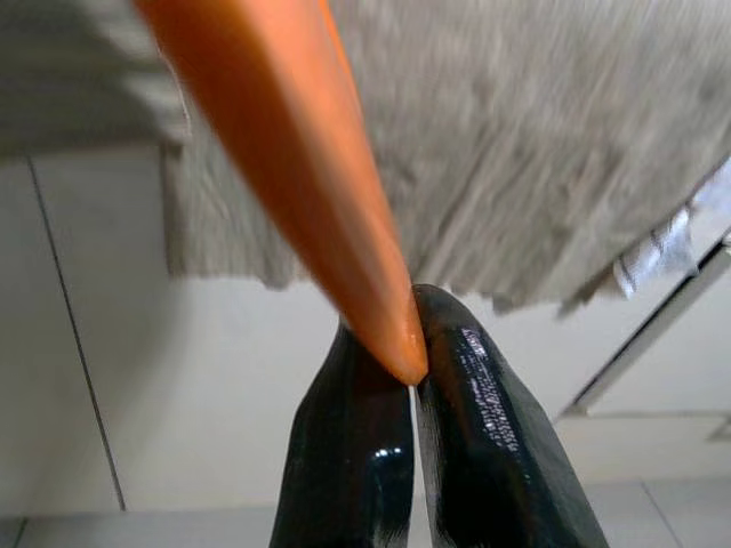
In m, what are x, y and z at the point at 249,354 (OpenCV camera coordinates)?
(-0.107, 0.086, 0.424)

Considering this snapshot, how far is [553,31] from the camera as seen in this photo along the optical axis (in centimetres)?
24.9

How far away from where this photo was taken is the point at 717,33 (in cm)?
27.3

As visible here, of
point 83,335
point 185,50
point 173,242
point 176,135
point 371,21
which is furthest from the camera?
point 83,335

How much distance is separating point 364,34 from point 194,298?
0.790ft

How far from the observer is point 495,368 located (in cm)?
6.7

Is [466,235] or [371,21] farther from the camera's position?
[466,235]

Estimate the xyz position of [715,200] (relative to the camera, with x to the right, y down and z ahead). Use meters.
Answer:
(0.288, -0.051, 0.368)

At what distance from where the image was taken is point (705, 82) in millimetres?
290

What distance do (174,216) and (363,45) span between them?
16.8cm

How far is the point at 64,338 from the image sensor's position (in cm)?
37.7

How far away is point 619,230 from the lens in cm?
36.8

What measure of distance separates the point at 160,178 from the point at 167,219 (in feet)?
0.098

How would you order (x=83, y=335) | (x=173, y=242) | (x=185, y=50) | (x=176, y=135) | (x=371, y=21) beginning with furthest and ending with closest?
1. (x=83, y=335)
2. (x=173, y=242)
3. (x=176, y=135)
4. (x=371, y=21)
5. (x=185, y=50)

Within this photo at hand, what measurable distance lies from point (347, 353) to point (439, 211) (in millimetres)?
266

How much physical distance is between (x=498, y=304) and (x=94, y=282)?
0.343 meters

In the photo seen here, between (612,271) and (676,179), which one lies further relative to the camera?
(612,271)

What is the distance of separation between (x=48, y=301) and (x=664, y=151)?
47.1cm

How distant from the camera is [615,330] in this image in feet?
1.643

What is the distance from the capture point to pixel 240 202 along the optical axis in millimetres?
305

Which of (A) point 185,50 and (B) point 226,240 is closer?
(A) point 185,50

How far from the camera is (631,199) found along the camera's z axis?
1.131 ft

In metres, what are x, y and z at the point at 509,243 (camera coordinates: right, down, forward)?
(0.116, -0.015, 0.361)
